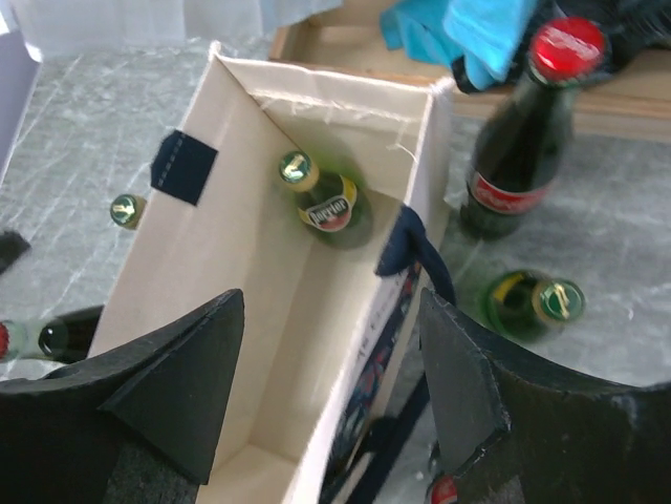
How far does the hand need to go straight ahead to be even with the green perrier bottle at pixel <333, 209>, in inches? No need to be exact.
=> roughly 7 inches
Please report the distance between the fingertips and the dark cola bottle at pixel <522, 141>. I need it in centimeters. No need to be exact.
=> roughly 16 centimeters
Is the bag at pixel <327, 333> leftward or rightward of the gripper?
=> left
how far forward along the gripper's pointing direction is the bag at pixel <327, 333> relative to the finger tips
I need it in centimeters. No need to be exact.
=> roughly 14 centimeters
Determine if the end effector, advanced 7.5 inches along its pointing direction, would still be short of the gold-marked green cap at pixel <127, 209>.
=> no
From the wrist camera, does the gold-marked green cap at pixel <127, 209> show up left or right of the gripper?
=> left
